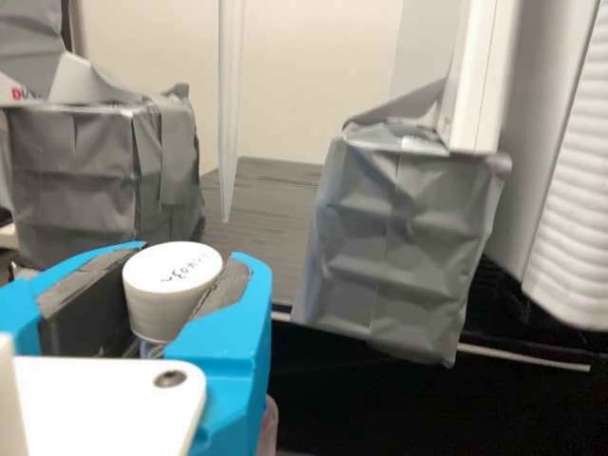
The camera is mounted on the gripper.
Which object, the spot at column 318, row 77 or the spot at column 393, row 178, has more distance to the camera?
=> spot at column 318, row 77
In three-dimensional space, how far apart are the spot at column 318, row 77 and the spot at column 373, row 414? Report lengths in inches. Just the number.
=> 25.0
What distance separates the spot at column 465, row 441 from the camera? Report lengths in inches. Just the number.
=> 11.3
